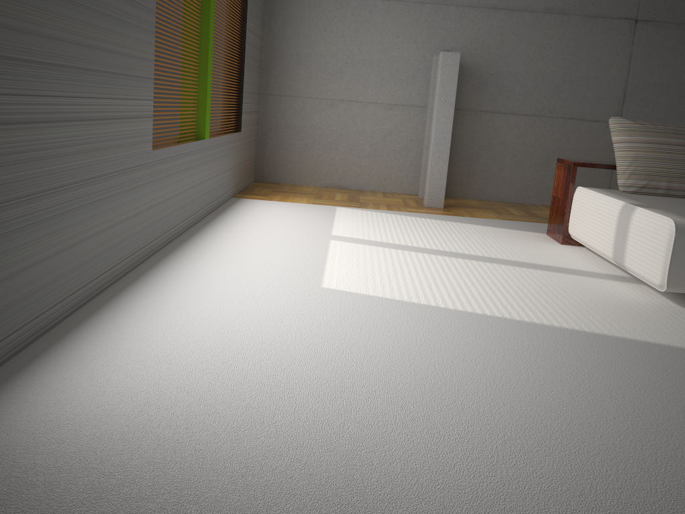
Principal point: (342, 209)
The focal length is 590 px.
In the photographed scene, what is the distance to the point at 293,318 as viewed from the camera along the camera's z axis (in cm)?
283

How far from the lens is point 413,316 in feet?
9.80

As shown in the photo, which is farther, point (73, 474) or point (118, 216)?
point (118, 216)

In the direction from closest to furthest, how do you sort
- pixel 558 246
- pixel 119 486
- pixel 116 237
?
pixel 119 486 < pixel 116 237 < pixel 558 246

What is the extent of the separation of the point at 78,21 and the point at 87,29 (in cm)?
8

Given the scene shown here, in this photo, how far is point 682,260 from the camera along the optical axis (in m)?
3.46

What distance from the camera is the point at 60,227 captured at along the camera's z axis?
8.14ft

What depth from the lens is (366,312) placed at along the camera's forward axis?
3002 millimetres

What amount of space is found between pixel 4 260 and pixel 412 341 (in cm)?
167

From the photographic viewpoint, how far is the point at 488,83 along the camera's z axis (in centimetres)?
721

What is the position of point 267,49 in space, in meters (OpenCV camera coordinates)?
(-0.92, -1.95, 7.20)

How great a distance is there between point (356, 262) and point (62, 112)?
6.95ft

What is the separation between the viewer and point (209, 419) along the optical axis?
6.19 feet

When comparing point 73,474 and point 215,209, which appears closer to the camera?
point 73,474

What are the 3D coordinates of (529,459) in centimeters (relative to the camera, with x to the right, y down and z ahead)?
(57, 76, 181)

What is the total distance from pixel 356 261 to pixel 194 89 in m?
1.97

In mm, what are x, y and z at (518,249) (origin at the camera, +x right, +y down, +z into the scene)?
(1420, 319, 4763)

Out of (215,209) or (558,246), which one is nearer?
(558,246)

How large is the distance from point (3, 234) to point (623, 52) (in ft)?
23.2

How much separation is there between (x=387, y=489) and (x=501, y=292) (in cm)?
210

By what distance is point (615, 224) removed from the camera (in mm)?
4147

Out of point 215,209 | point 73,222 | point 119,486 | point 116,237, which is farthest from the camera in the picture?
point 215,209

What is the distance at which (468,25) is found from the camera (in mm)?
7096
